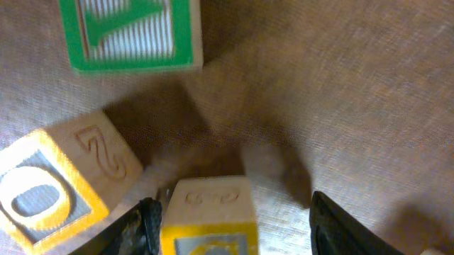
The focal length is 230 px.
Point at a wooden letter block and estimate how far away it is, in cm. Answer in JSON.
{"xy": [208, 225], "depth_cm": 6.9}
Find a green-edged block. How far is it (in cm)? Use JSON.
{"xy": [130, 35], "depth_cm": 5.5}
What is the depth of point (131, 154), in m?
0.09
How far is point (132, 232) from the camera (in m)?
0.07
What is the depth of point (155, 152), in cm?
9.5
